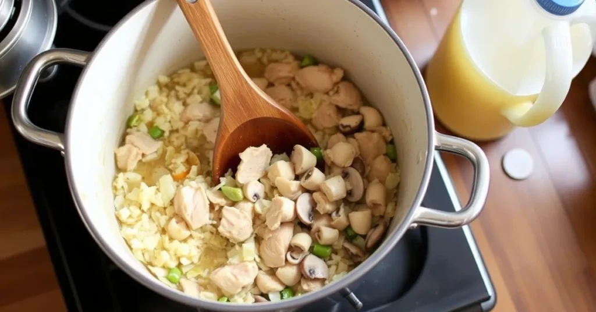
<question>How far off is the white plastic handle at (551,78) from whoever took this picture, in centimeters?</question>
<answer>Its depth is about 65.7 centimeters.</answer>
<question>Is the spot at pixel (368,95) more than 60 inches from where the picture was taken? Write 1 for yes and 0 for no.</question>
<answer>0</answer>
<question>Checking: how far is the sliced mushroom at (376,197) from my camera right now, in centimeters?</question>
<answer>Around 71.7 centimeters.</answer>
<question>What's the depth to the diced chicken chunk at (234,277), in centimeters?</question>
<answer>68.7 centimeters or so.</answer>
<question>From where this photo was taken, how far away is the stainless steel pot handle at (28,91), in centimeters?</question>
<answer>I'd say 62.7 centimeters.</answer>
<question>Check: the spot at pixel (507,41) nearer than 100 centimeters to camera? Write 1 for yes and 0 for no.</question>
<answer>1</answer>
